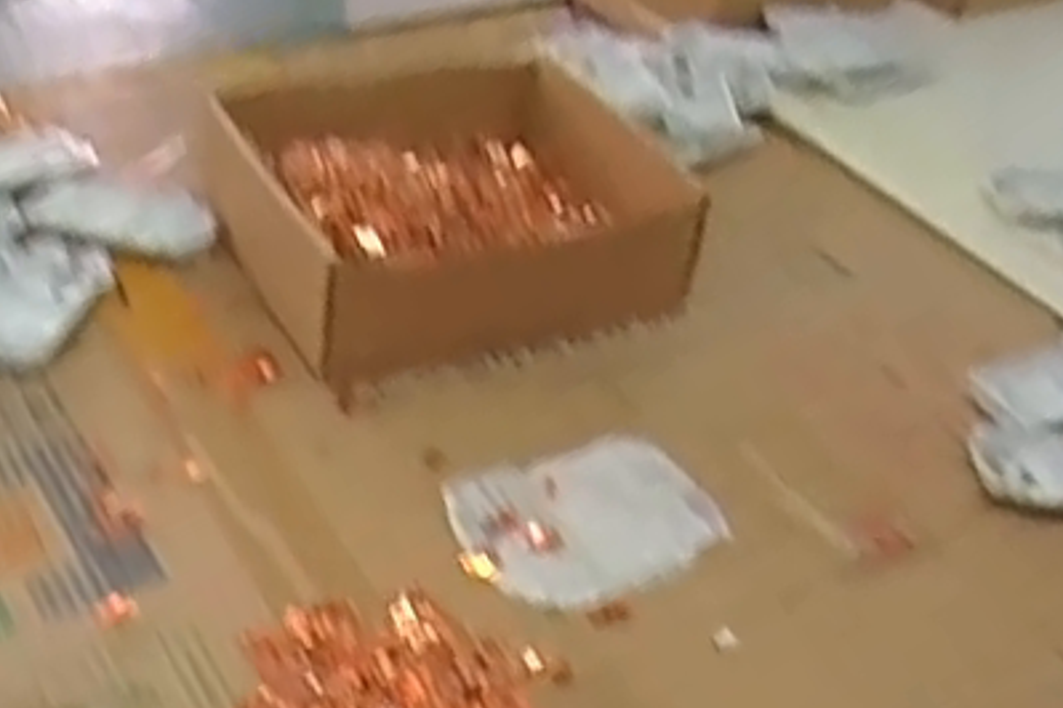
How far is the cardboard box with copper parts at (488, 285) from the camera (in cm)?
79.1
